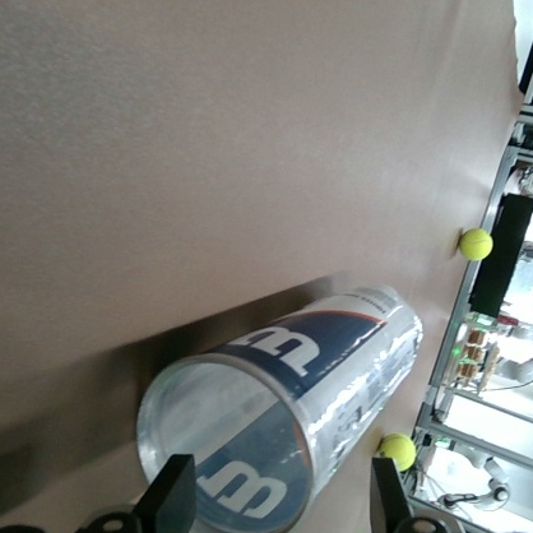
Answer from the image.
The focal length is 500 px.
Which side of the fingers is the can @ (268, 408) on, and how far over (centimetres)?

0.9 cm to the left

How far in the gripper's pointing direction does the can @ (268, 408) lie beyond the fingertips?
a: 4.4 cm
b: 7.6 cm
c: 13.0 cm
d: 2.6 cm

a

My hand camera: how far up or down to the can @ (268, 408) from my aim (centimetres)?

1.8 cm up

